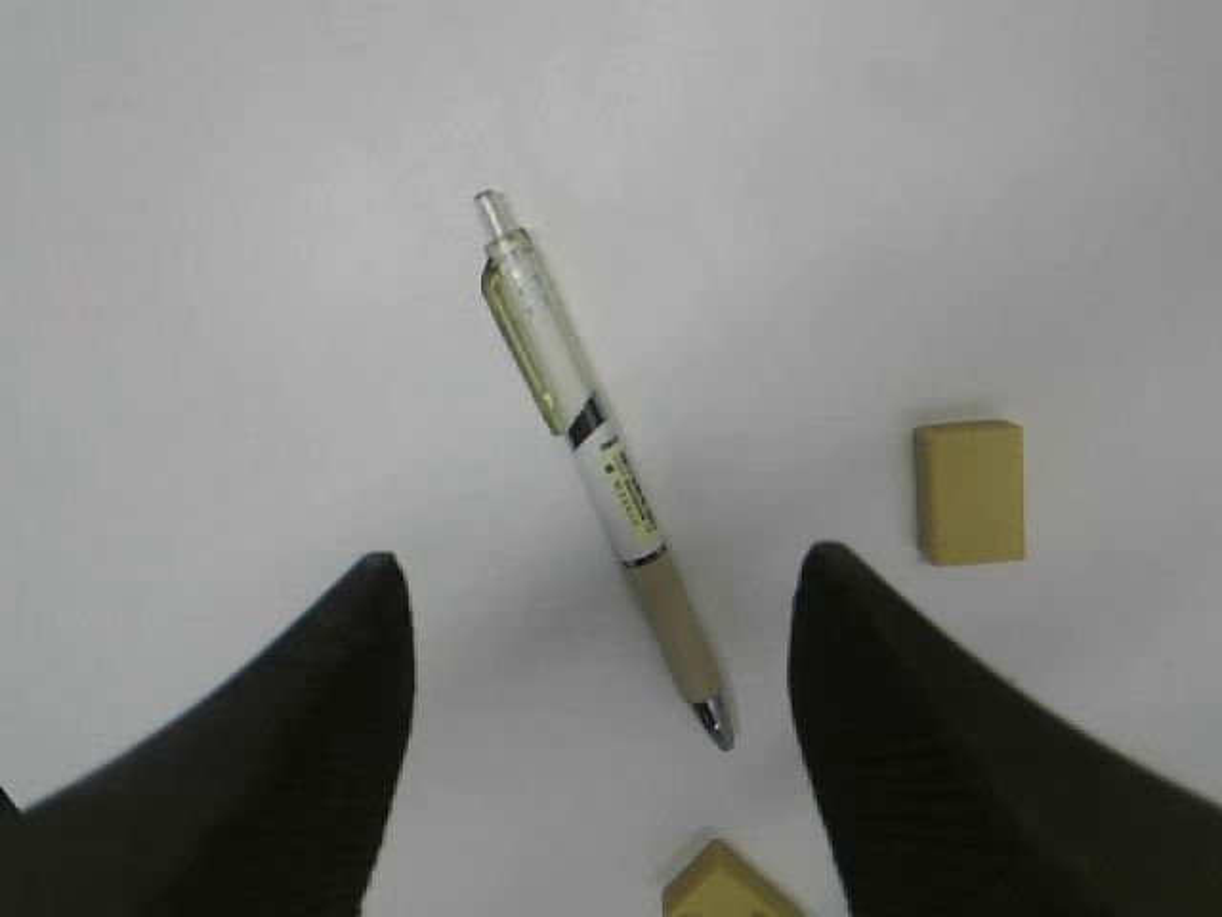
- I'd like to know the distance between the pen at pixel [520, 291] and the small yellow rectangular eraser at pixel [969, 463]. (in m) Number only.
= 0.109
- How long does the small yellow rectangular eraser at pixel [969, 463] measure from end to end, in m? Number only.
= 0.032
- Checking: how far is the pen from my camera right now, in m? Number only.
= 0.215
